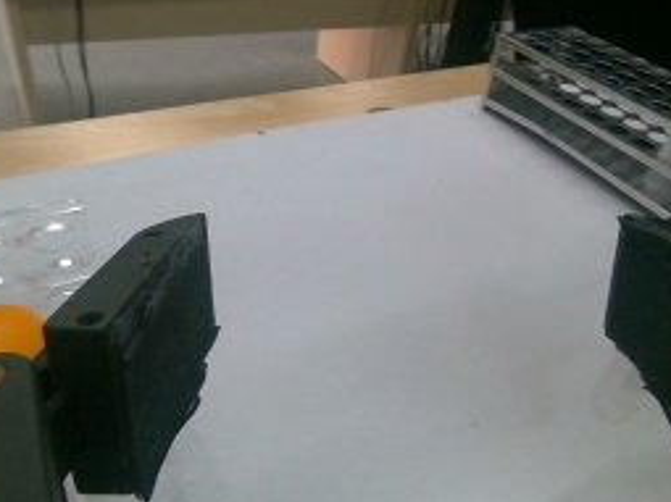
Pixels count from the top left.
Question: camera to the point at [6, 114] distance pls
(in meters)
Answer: 1.756m

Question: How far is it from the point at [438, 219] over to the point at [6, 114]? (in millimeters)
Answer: 1781mm

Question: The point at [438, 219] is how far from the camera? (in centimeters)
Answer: 39.0cm

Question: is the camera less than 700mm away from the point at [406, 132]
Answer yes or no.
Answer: Yes

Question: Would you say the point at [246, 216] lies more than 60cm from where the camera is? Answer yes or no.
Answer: No

